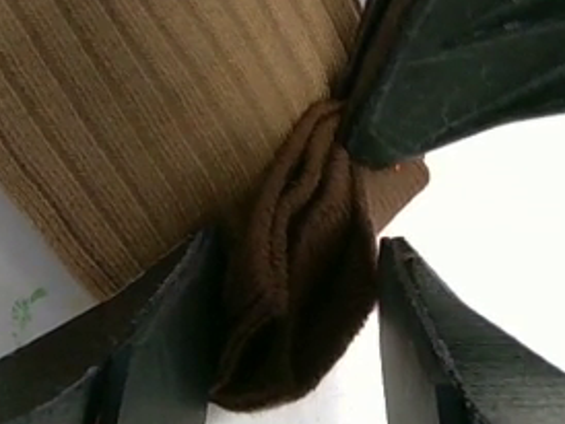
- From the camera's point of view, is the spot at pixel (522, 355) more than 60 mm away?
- Yep.
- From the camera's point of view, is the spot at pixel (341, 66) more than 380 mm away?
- Nope.
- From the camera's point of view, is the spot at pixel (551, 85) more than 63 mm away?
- Yep.
